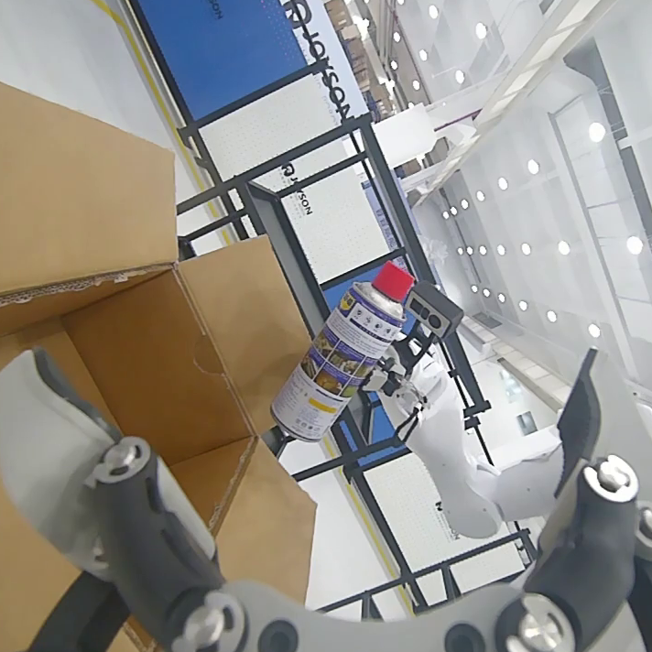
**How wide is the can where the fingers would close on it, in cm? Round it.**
about 6 centimeters

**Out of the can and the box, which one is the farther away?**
the can

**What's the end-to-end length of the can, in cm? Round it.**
about 20 centimeters

